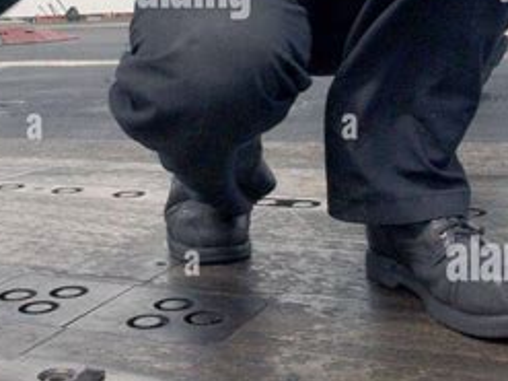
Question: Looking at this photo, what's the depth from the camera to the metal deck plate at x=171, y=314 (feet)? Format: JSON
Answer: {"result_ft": 6.4}

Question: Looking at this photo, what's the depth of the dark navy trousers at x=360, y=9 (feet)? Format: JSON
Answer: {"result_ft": 6.8}

